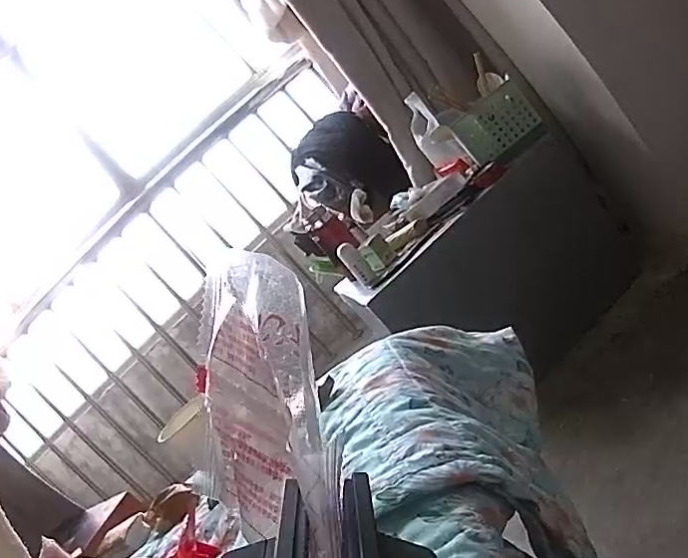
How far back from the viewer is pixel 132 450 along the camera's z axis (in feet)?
8.422

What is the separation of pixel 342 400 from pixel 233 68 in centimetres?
237.2

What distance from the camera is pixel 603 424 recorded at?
3.444 ft

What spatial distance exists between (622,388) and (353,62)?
3.253 ft

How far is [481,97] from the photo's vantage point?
1.336 m

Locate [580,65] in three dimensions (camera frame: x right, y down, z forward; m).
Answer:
(0.509, -0.471, 1.204)

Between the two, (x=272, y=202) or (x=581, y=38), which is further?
(x=272, y=202)

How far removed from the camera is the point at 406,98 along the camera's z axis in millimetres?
1526

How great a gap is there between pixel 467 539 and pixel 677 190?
3.938 ft

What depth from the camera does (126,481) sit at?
101.35 inches

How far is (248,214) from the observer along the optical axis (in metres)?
2.558

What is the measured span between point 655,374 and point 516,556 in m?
0.873

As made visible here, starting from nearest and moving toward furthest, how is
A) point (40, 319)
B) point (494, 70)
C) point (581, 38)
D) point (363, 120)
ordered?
point (581, 38)
point (494, 70)
point (363, 120)
point (40, 319)

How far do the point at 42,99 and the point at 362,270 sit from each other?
2.019 meters

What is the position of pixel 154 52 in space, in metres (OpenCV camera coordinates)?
(-0.846, -1.051, 2.573)

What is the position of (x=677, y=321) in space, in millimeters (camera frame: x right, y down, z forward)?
(679, 70, 1116)

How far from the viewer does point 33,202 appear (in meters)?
2.511

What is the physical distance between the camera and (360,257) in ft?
4.345

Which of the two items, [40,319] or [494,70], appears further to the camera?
[40,319]

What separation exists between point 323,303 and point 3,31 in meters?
2.025

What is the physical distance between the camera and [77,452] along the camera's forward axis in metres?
2.526

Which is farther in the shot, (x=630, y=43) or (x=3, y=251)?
(x=3, y=251)

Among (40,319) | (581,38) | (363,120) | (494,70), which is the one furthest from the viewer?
(40,319)
